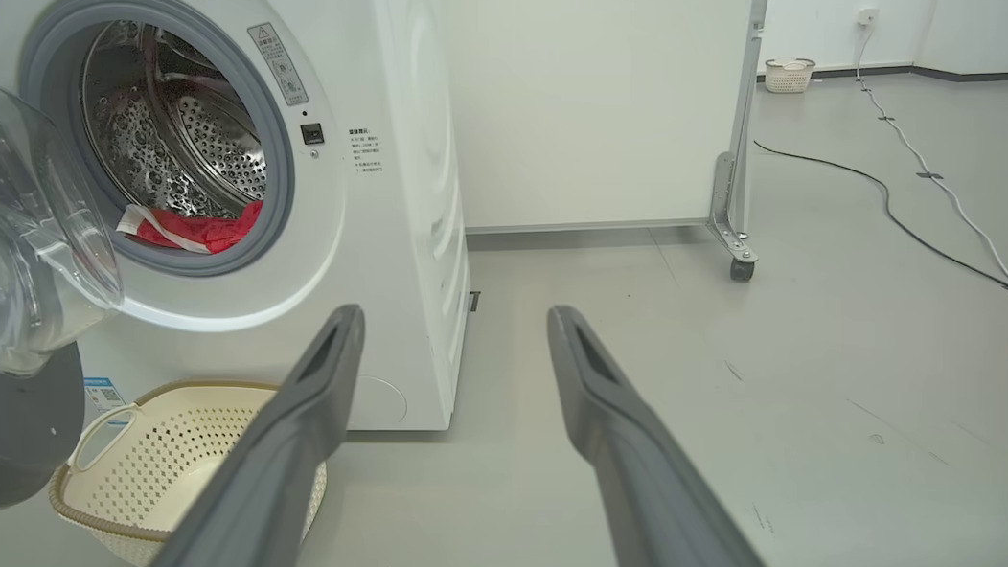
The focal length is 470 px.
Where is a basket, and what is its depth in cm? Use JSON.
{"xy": [141, 467], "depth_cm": 63.3}
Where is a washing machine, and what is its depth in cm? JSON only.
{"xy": [400, 181], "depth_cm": 48.8}
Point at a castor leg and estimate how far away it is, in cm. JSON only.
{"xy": [741, 267], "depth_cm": 92.7}
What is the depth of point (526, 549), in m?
0.543
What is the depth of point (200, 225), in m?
0.633
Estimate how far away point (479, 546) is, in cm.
55.4
